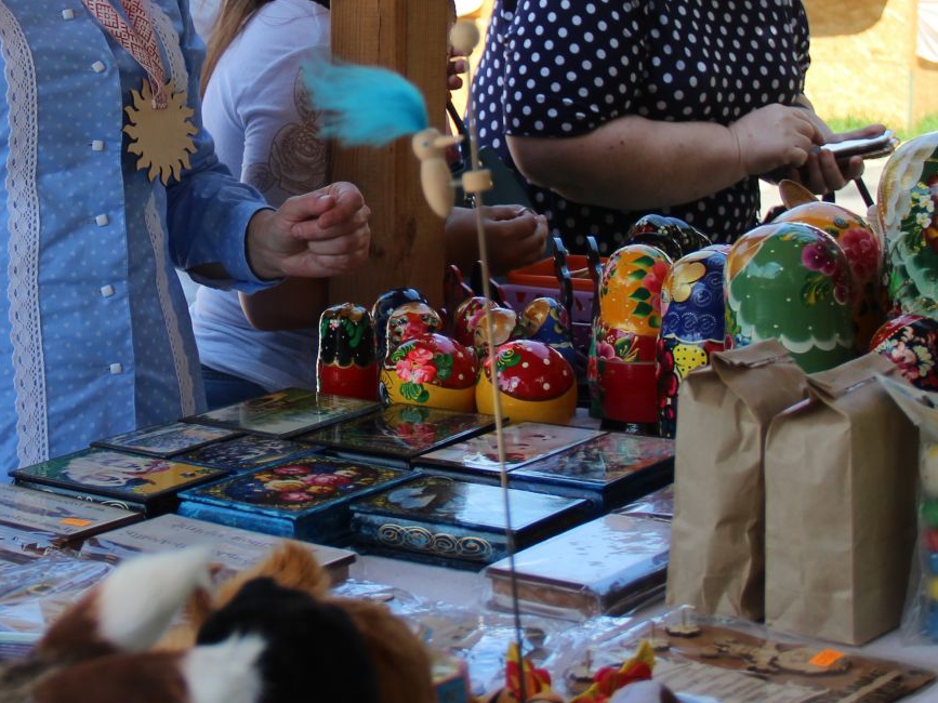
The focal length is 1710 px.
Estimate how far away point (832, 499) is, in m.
1.408
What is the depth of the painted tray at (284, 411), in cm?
205.7
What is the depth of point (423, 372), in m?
2.064
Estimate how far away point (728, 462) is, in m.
1.455
